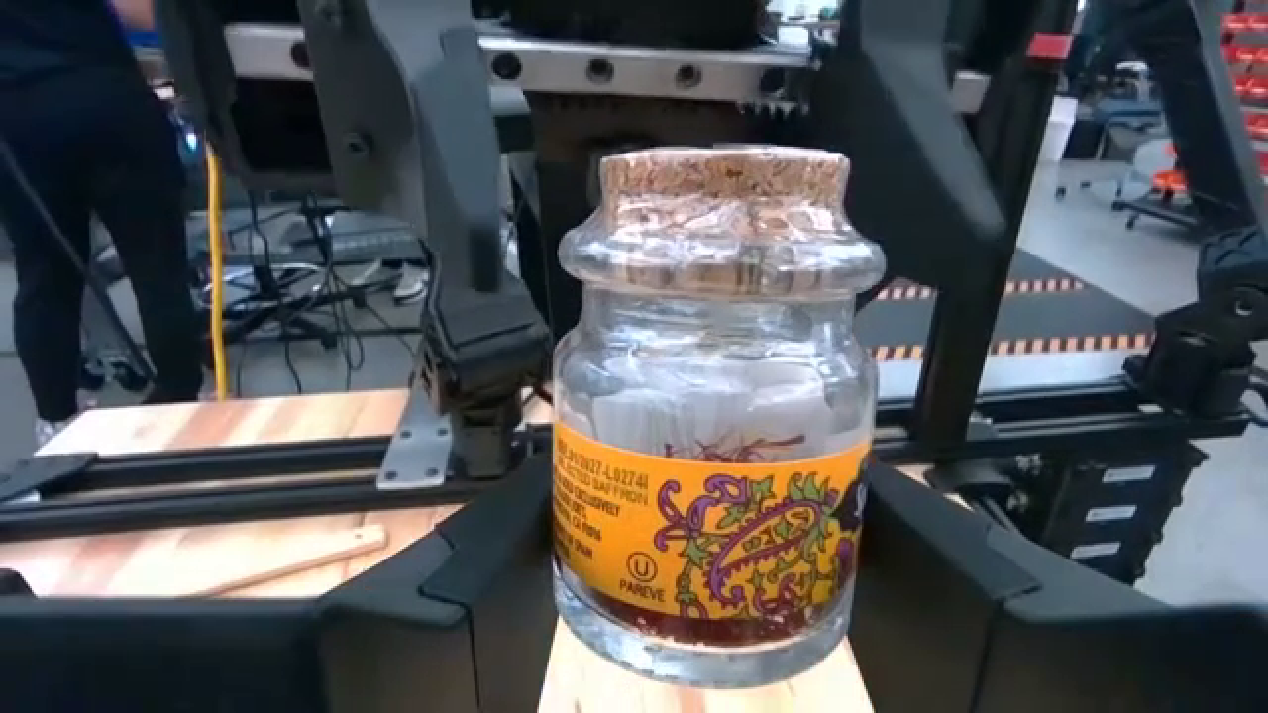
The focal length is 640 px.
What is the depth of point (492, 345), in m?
0.422
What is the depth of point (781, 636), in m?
0.072
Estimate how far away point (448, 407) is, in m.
0.438
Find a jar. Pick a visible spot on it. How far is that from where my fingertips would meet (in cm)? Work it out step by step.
Where the fingertips would meet: pixel (698, 475), depth ≈ 11.0 cm
Jar: pixel (716, 369), depth ≈ 6.5 cm
Ahead = object depth − fingertip depth = 6.5 − 11.0 = -4.5 cm
Right of the fingertips ≈ -0.2 cm
Down from the fingertips ≈ -1.8 cm
Distance = √(ahead² + right² + down²) = √((-4.5)² + (-0.2)² + (-1.8)²) = 4.9 cm
